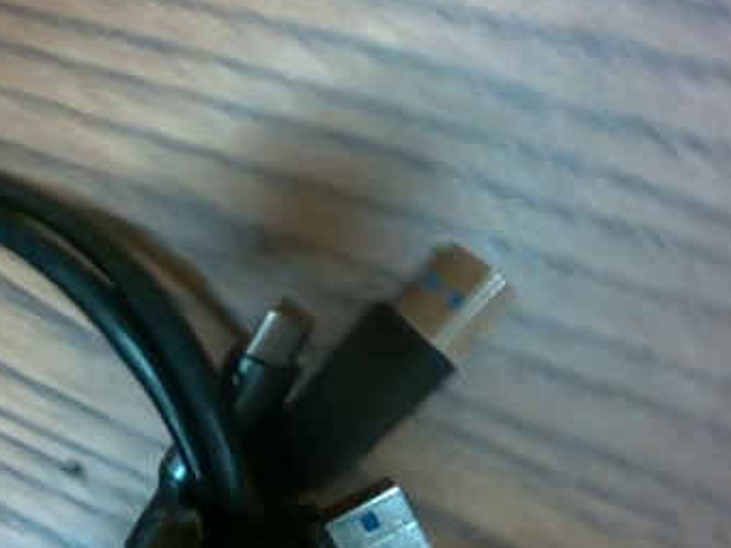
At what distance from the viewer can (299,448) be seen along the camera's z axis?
3.93 inches

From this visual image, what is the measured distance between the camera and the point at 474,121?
0.10 metres

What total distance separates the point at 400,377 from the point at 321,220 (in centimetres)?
2.5

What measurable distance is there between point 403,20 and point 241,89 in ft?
0.08

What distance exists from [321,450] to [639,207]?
0.06 m

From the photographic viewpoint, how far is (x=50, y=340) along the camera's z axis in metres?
0.10

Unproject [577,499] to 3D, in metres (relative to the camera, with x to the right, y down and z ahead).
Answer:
(0.030, 0.033, 0.106)

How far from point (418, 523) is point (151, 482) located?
0.133 ft

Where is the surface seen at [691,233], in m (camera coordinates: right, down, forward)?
(0.045, -0.006, 0.106)

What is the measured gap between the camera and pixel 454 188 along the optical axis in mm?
104

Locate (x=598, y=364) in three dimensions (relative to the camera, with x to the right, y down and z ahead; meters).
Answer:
(0.033, 0.013, 0.106)

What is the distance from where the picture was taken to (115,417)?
0.10 m

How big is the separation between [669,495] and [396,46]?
0.08 m

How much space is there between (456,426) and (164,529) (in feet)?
0.15

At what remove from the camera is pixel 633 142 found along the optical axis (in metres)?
0.10

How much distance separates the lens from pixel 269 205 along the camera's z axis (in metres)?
0.10

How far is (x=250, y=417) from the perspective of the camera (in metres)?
0.10

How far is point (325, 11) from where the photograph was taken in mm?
102
